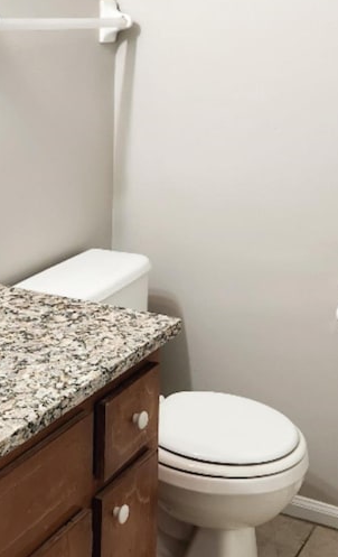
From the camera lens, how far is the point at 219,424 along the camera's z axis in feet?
7.56

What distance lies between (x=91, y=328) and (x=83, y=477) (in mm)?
267

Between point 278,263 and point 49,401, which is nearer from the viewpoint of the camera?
point 49,401

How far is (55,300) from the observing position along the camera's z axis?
1.87 m

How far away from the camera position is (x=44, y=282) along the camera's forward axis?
229cm

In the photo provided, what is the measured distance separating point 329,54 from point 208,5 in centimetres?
37

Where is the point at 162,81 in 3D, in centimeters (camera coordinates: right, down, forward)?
(-2, -56, 266)

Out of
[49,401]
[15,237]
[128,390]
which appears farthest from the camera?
[15,237]

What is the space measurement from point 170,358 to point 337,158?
2.62ft

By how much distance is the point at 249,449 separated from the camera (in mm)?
2190

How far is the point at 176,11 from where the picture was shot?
259 cm

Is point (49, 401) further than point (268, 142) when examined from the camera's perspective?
No

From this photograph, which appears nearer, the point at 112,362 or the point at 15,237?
the point at 112,362

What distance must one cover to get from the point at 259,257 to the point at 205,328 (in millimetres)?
283

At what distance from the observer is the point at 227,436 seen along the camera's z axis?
2.25 meters

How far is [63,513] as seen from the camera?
5.10 ft

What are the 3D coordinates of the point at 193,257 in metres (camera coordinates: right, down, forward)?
(0.07, -0.06, 2.74)

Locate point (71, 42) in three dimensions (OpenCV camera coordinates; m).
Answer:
(-0.26, -0.63, 2.45)

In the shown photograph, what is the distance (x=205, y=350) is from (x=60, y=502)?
1.29m

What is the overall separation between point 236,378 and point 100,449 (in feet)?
3.83

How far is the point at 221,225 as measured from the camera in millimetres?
2674

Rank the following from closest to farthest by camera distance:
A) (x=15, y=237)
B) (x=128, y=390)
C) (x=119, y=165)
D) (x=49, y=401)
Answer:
1. (x=49, y=401)
2. (x=128, y=390)
3. (x=15, y=237)
4. (x=119, y=165)

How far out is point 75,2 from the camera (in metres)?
2.44
